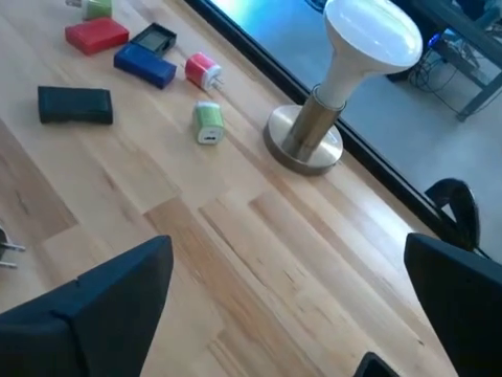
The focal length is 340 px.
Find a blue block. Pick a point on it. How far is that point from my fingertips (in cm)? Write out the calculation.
Where the fingertips would meet: pixel (297, 245), depth ≈ 10.9 cm
Blue block: pixel (135, 59), depth ≈ 38.4 cm
Ahead = object depth − fingertip depth = 38.4 − 10.9 = 27.5 cm
Right of the fingertips ≈ -15.8 cm
Down from the fingertips ≈ -16.5 cm
Straight-line distance = √(ahead² + right² + down²) = √(27.5² + (-15.8)² + (-16.5)²) = 35.8 cm
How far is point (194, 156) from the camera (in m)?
0.353
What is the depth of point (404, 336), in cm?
31.4
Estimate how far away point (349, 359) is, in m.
0.282
